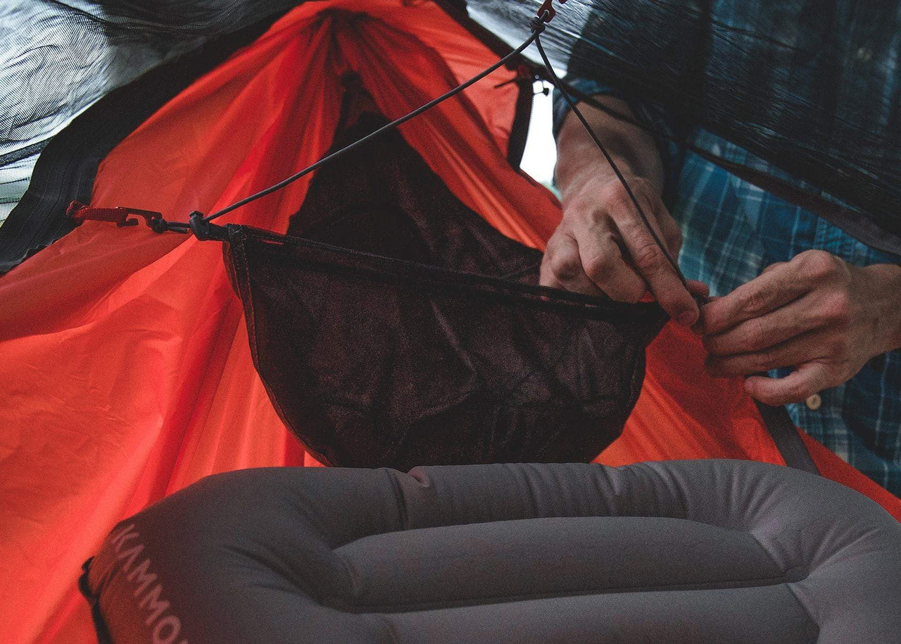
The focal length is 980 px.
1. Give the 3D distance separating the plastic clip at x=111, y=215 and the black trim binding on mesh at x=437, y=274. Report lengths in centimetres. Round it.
Close to 24 cm.
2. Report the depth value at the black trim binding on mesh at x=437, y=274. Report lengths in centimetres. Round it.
74 cm or so.
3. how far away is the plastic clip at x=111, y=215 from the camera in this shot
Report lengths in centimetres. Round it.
Maybe 72 cm.
